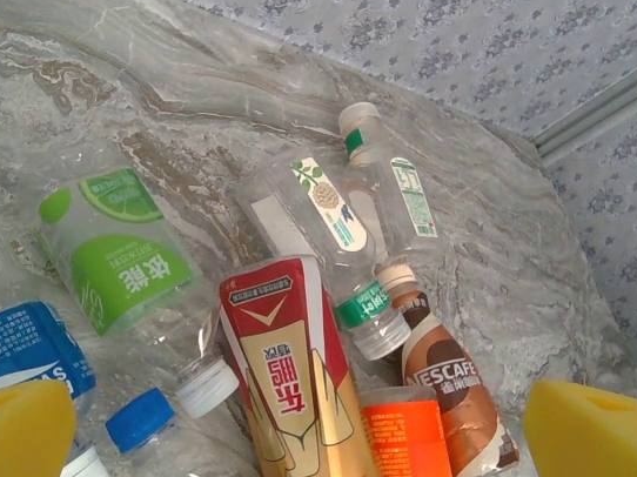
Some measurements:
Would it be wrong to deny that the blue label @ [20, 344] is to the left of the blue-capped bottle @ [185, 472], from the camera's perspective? yes
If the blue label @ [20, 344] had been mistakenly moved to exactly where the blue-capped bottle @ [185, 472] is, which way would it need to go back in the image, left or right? left
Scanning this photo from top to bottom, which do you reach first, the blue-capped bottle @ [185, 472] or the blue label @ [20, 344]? the blue label
